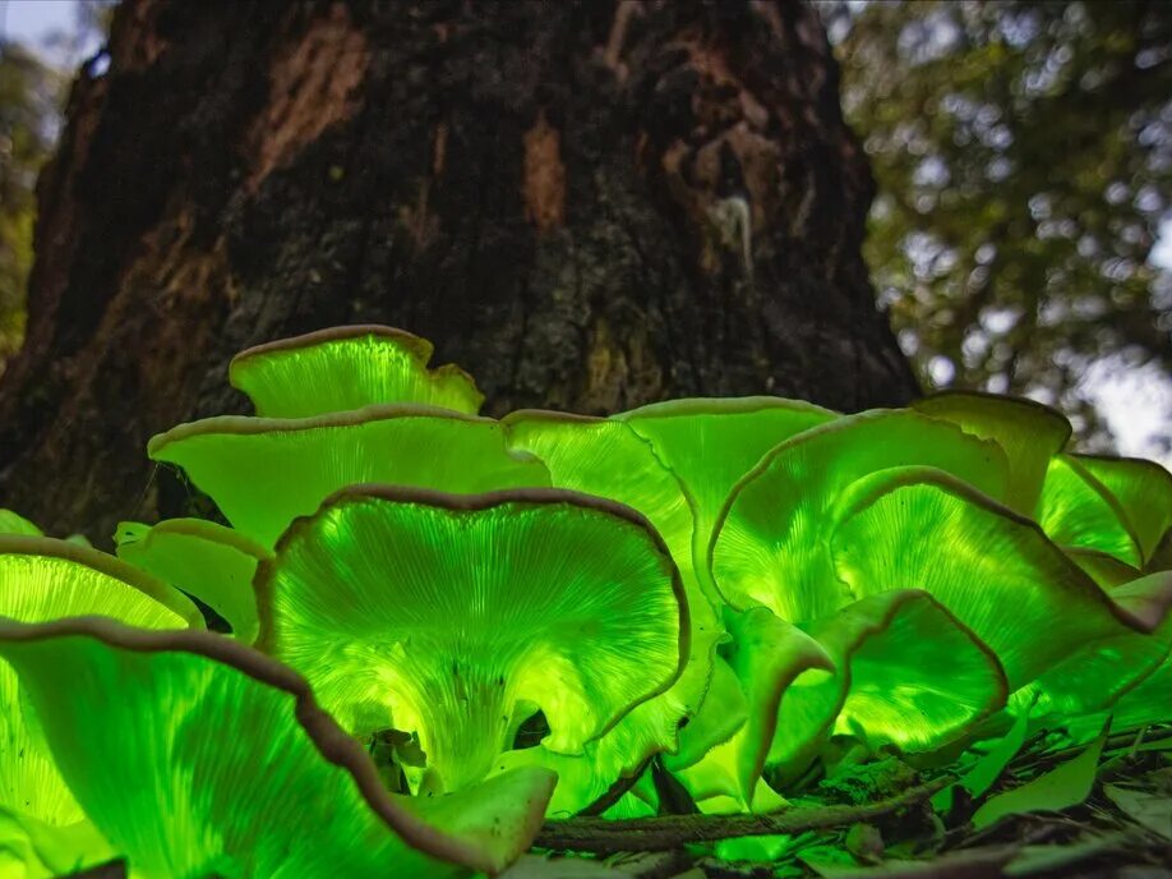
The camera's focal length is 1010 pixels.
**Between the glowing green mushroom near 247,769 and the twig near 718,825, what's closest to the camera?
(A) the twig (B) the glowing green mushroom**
(B) the glowing green mushroom

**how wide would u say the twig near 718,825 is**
0.7 cm.

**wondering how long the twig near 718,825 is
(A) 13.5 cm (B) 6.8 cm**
(A) 13.5 cm

